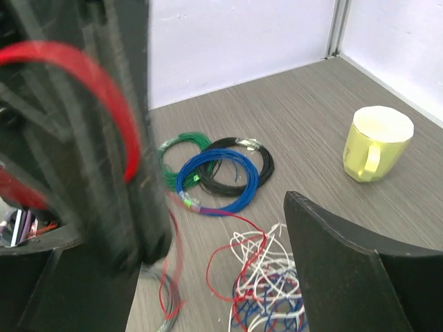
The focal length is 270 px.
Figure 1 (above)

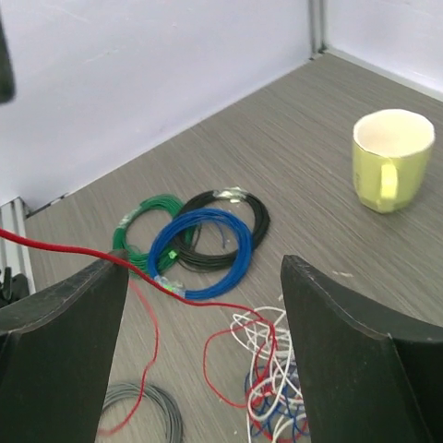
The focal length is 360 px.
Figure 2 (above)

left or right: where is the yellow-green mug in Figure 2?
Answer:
Right.
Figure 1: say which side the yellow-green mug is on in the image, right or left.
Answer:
Right.
